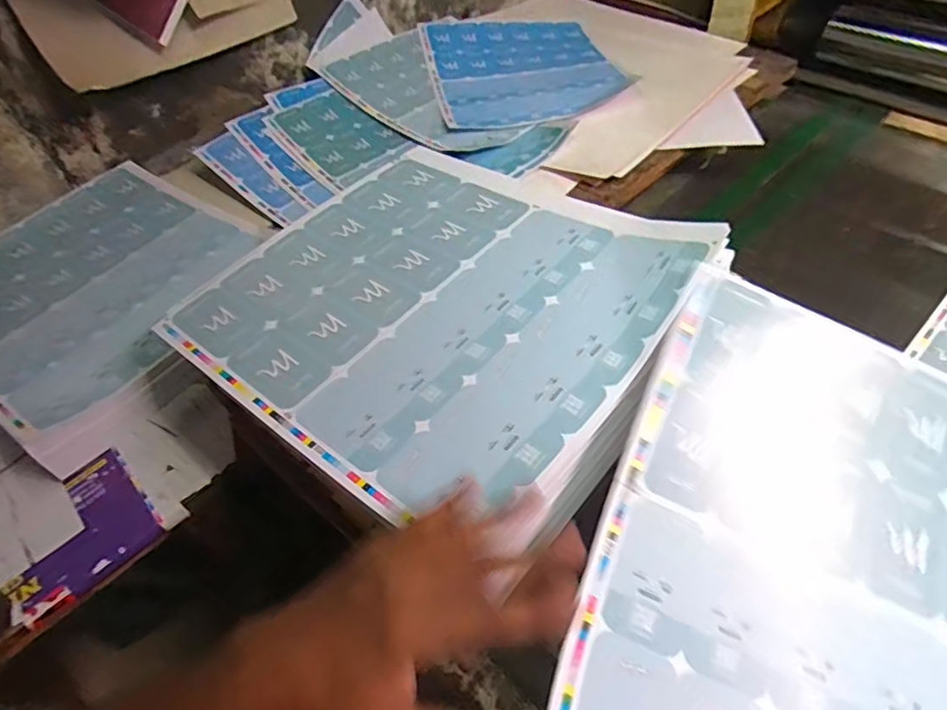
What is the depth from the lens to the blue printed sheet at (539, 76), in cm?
110.1
